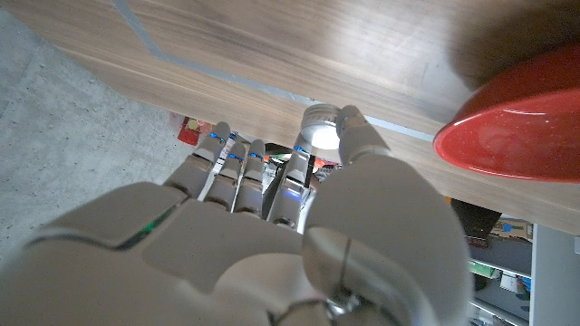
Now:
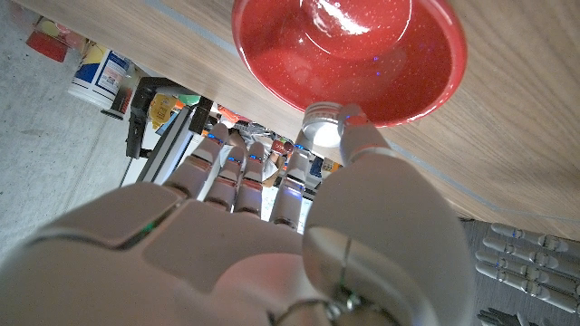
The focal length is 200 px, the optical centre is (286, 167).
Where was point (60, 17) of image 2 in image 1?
[217, 120]
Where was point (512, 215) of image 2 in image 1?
out of view
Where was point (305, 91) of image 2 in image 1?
[483, 152]
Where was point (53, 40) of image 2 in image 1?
[193, 131]
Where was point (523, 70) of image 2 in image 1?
out of view
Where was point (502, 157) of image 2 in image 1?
out of view
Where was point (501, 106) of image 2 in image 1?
out of view
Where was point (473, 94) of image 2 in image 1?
out of view
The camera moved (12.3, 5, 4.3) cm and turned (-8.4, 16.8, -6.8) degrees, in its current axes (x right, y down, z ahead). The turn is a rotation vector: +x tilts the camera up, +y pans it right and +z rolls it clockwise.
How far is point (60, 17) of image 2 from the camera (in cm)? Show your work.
Same point in image 1: (217, 120)
Lens distortion: small, but non-square pixels can throw off triangulation
Estimated depth: about 36.2 cm
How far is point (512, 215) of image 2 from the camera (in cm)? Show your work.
Same point in image 1: out of view, so can't triangulate
Estimated depth: about 51.5 cm
